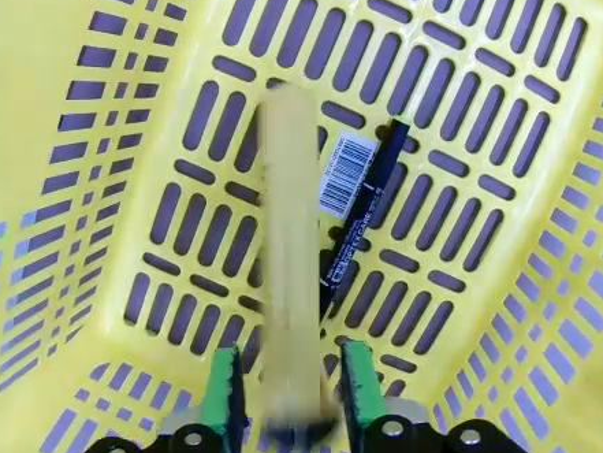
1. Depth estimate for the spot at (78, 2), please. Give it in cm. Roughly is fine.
13 centimetres
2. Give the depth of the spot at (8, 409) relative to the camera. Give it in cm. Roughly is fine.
18 centimetres
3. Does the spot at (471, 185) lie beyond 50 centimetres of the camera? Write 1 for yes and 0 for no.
0
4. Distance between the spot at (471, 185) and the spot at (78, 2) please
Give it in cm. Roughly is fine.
19 centimetres
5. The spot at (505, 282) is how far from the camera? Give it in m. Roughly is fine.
0.24 metres
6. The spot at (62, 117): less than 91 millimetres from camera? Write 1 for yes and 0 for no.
0
